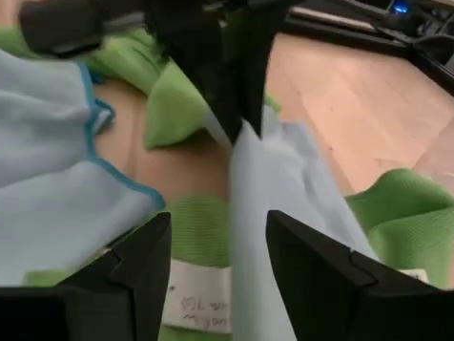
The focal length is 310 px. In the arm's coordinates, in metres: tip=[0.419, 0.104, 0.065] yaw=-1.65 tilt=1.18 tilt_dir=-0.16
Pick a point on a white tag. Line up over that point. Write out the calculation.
White tag: pixel (198, 296)
Going straight down, the gripper lands at: (183, 306)
Offset right in the image ≈ 0.009 m
Offset up in the image ≈ 0.006 m
Image right, in the arm's axes = (cos(yaw), sin(yaw)) = (cos(-1.65), sin(-1.65)) = (-0.079, -0.997)
Image up, in the arm's axes = (-sin(yaw), cos(yaw)) = (0.997, -0.079)
Move = offset right * image right + offset up * image up = 0.009 * (-0.079, -0.997) + 0.006 * (0.997, -0.079) = (0.005, -0.009) m
Goal = tip + move = (0.419, 0.104) + (0.005, -0.009) = (0.424, 0.095) m
Distance to move = sqrt(0.005^2 + (-0.009)^2) = 0.010 m
Already lined up (within 0.02 m)? 0.010 < 0.02, so yes
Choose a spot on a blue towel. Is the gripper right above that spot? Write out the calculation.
Blue towel: pixel (8, 202)
Going straight down, the gripper lands at: (183, 306)
Offset right in the image ≈ -0.098 m
Offset up in the image ≈ 0.040 m
Image right, in the arm's axes = (cos(yaw), sin(yaw)) = (cos(-1.65), sin(-1.65)) = (-0.079, -0.997)
Image up, in the arm's axes = (-sin(yaw), cos(yaw)) = (0.997, -0.079)
Move = offset right * image right + offset up * image up = -0.098 * (-0.079, -0.997) + 0.040 * (0.997, -0.079) = (0.048, 0.095) m
Goal = tip + move = (0.419, 0.104) + (0.048, 0.095) = (0.467, 0.199) m
Distance to move = sqrt(0.048^2 + 0.095^2) = 0.106 m
Lined up (within 0.02 m)? 0.106 >= 0.02, so no
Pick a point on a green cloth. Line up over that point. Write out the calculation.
Green cloth: pixel (128, 60)
Going straight down, the gripper lands at: (183, 306)
Offset right in the image ≈ -0.060 m
Offset up in the image ≈ 0.209 m
Image right, in the arm's axes = (cos(yaw), sin(yaw)) = (cos(-1.65), sin(-1.65)) = (-0.079, -0.997)
Image up, in the arm's axes = (-sin(yaw), cos(yaw)) = (0.997, -0.079)
Move = offset right * image right + offset up * image up = -0.060 * (-0.079, -0.997) + 0.209 * (0.997, -0.079) = (0.213, 0.043) m
Goal = tip + move = (0.419, 0.104) + (0.213, 0.043) = (0.632, 0.147) m
Distance to move = sqrt(0.213^2 + 0.043^2) = 0.217 m
Already lined up (within 0.02 m)? 0.217 >= 0.02, so no
